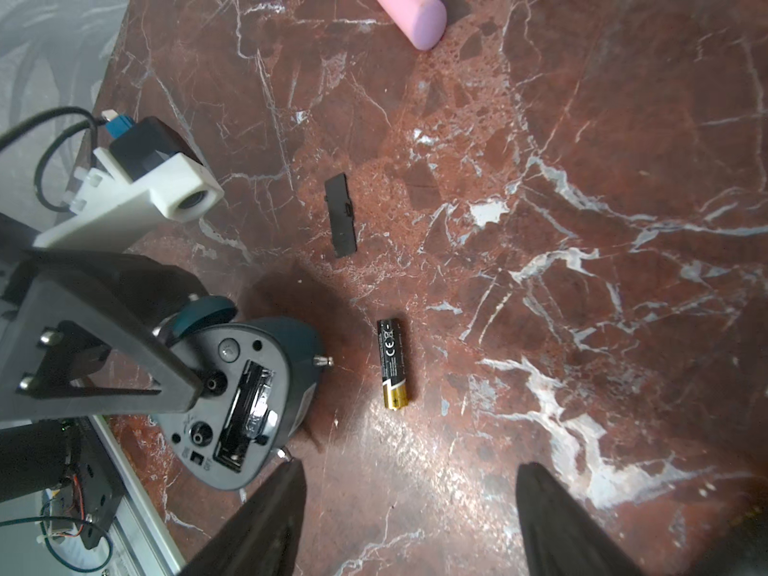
Operator: With col = int(2 * x / width), which index would the alarm @ 242,398 get, column 1 or column 0?
Robot: column 0
Operator: A stop to keep the alarm @ 242,398 from being shoved away by the gripper should go on which side of the alarm @ 242,398, right or left, in the camera's view?
Robot: left
